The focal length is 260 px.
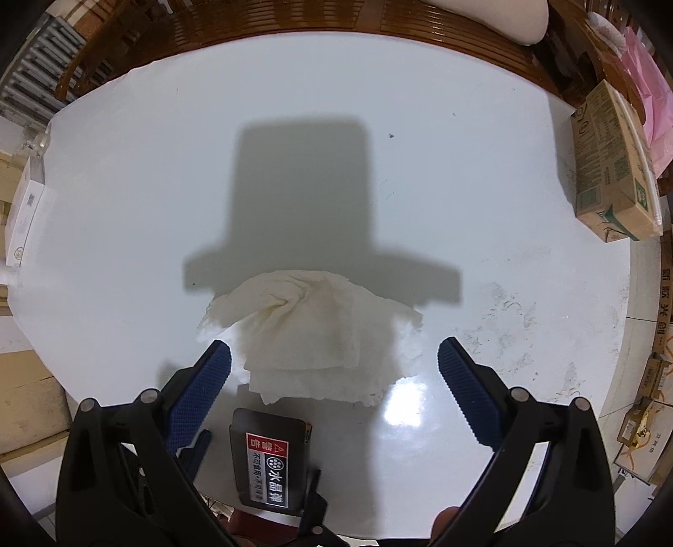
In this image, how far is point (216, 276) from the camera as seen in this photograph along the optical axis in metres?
0.164

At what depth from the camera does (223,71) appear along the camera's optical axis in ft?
0.586

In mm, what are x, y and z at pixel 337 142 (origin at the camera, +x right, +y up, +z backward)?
(0, 88, -164)

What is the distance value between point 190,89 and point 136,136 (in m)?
0.075

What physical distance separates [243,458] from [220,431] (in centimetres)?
4.1

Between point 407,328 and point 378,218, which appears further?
point 378,218

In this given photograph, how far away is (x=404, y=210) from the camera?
158 mm

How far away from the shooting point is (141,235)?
0.564 feet

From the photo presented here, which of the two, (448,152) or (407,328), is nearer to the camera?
(407,328)

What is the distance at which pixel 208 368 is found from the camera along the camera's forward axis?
8.5 centimetres

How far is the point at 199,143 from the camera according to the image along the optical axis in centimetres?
17.3

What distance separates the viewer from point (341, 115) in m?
0.166

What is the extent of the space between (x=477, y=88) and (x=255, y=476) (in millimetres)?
349

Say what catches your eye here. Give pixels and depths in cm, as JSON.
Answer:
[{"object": "crumpled tissue", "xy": [311, 333], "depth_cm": 13.2}]

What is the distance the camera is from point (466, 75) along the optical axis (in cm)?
16.1

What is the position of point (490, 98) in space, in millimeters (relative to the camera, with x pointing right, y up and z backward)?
(134, 150, -158)

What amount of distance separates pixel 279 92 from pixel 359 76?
6.6 cm
